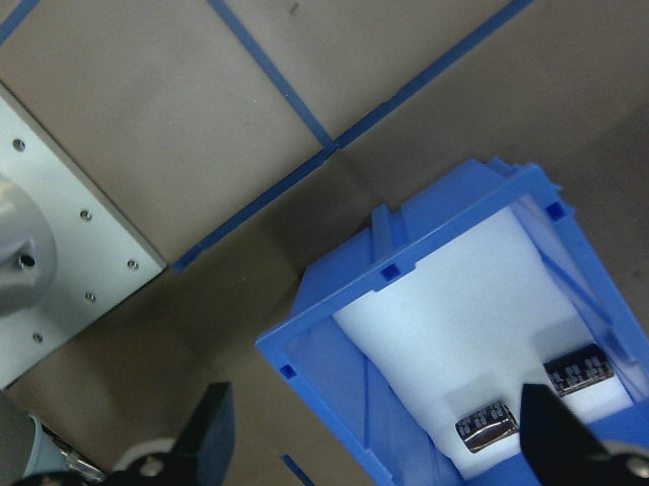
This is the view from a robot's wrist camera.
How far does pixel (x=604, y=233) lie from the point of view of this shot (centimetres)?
41.0 cm
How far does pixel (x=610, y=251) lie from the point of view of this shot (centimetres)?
41.4 cm
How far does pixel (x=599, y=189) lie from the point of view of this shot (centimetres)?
39.9 cm
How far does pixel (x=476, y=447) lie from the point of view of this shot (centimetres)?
44.0 cm
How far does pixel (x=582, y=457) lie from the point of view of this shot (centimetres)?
10.3 cm
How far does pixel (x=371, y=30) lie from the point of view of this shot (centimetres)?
37.4 cm
